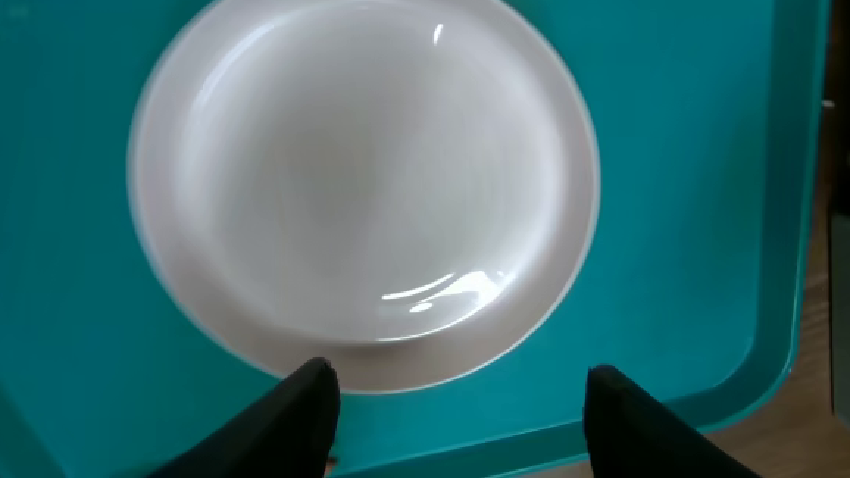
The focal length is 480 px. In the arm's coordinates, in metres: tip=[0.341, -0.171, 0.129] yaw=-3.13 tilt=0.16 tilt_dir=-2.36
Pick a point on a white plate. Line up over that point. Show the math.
White plate: at (365, 159)
Spot straight below the gripper: (429, 192)
Offset right in the image ≈ -0.028 m
Offset up in the image ≈ 0.016 m
Image right, in the arm's axes = (cos(yaw), sin(yaw)) = (cos(-3.13), sin(-3.13)) = (-1.000, -0.012)
Image up, in the arm's axes = (-sin(yaw), cos(yaw)) = (0.012, -1.000)
Move = offset right × image right + offset up × image up = -0.028 × (-1.000, -0.012) + 0.016 × (0.012, -1.000) = (0.028, -0.016) m
Target = tip + move = (0.341, -0.171) + (0.028, -0.016) = (0.369, -0.187) m
Length of the move = √(0.028² + (-0.016)²) = 0.032 m
Lined up already (within 0.02 m)? 0.032 ≥ 0.02, so no
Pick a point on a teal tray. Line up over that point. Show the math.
Teal tray: at (686, 28)
Spot straight below the gripper: (429, 192)
Offset right in the image ≈ 0.110 m
Offset up in the image ≈ 0.072 m
Image right, in the arm's axes = (cos(yaw), sin(yaw)) = (cos(-3.13), sin(-3.13)) = (-1.000, -0.012)
Image up, in the arm's axes = (-sin(yaw), cos(yaw)) = (0.012, -1.000)
Move = offset right × image right + offset up × image up = 0.110 × (-1.000, -0.012) + 0.072 × (0.012, -1.000) = (-0.109, -0.073) m
Target = tip + move = (0.341, -0.171) + (-0.109, -0.073) = (0.232, -0.244) m
Length of the move = √((-0.109)² + (-0.073)²) = 0.131 m
Lined up already (within 0.02 m)? 0.131 ≥ 0.02, so no
